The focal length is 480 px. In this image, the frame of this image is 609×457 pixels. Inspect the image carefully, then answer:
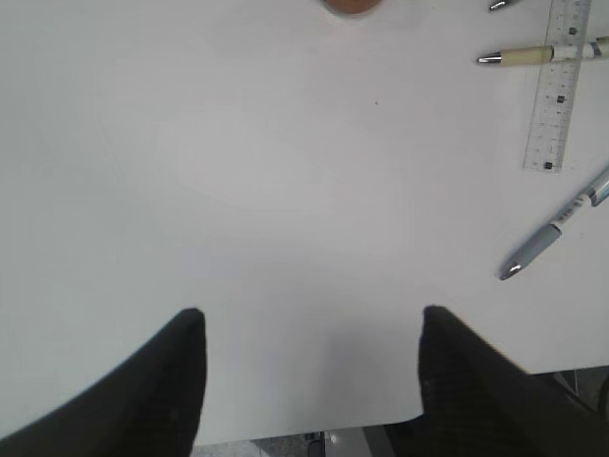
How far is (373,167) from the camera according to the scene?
1.195 ft

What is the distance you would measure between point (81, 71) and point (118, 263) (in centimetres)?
14.6

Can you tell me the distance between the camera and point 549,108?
0.36 m

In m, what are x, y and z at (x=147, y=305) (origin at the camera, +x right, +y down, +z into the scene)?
(-0.116, 0.057, 0.363)

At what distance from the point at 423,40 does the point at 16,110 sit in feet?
1.01

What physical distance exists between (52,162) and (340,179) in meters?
0.21

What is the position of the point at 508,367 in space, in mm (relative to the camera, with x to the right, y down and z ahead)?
(37, 25, 90)

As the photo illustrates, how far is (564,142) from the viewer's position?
1.197 ft

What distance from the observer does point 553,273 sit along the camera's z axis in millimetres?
367

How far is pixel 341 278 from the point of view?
36.5 centimetres

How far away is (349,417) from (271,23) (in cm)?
30.1

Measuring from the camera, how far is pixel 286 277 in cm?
36.4

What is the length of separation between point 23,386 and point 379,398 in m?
0.26

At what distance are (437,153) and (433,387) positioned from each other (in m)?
0.28

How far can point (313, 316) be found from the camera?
365mm

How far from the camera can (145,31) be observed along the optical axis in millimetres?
361

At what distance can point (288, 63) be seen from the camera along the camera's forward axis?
36.3cm

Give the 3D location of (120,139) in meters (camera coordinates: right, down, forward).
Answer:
(-0.137, -0.067, 0.361)
